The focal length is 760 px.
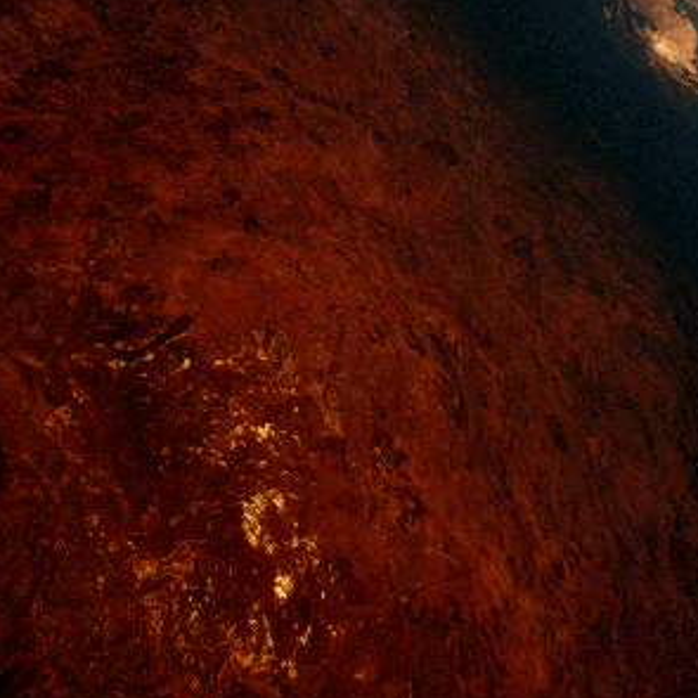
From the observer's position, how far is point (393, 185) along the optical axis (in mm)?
3933

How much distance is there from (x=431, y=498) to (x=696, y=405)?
9.22 feet

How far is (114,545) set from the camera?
179 centimetres

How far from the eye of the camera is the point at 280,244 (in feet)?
8.83

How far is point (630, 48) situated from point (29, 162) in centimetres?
871

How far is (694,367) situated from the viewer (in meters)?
4.84

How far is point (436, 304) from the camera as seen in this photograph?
3498 millimetres

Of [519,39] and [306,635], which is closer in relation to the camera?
[306,635]

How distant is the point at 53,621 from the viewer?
5.17ft

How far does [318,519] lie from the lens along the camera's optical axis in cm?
221

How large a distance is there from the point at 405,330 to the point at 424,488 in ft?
2.08

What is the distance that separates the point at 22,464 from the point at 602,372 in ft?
11.0

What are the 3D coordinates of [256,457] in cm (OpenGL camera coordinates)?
(-28, -31, -221)

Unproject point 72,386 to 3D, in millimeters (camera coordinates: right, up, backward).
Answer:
(-766, -104, -2003)

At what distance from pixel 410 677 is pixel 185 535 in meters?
0.71

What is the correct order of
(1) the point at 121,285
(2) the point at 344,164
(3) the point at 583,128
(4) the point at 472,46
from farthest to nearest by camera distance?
(3) the point at 583,128 → (4) the point at 472,46 → (2) the point at 344,164 → (1) the point at 121,285

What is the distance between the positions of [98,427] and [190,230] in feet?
2.59

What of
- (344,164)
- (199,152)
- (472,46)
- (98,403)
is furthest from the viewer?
(472,46)

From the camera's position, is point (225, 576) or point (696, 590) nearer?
point (225, 576)

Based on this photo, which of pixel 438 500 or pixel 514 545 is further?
pixel 514 545

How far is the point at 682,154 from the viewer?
8042 mm

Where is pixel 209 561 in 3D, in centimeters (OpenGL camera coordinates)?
(-37, -55, -197)

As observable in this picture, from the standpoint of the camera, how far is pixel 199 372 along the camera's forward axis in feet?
7.46
